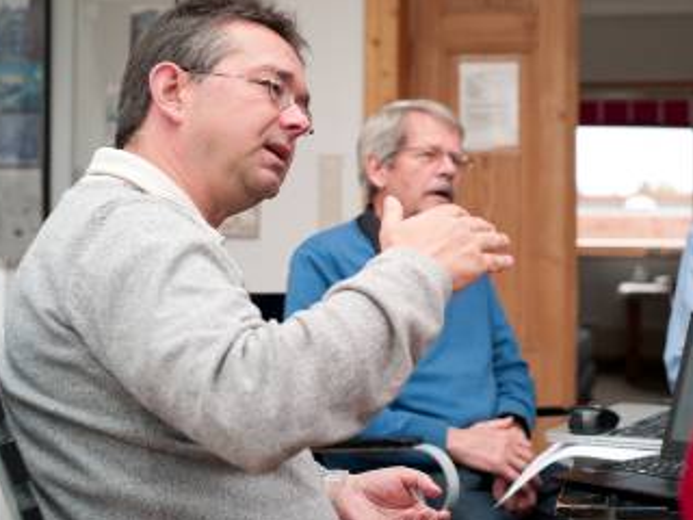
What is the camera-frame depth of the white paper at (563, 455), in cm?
164.6
